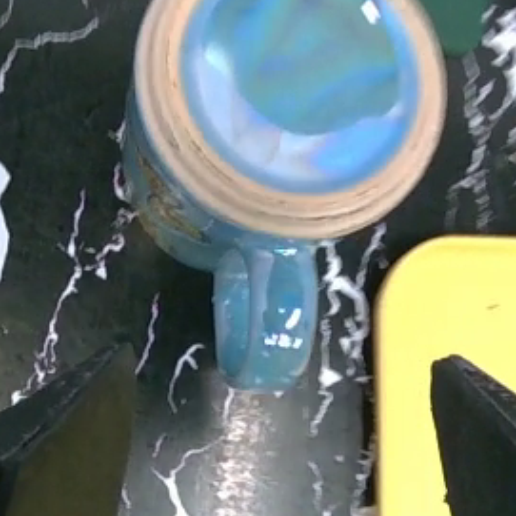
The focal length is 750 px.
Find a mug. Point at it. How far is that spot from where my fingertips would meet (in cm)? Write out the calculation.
Where the fingertips would meet: at (288, 372), depth: about 14.9 cm
Mug: at (284, 107), depth: about 18.8 cm
Forward = object depth - fingertip depth = 18.8 - 14.9 = 3.9 cm
Right of the fingertips: about -0.1 cm
Down from the fingertips: about -6.2 cm
Straight-line distance = sqrt(forward^2 + right^2 + down^2) = sqrt(3.9^2 + (-0.1)^2 + (-6.2)^2) = 7.3 cm
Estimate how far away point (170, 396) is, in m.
0.29
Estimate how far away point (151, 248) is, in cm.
29.1
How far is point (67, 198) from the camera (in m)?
0.28
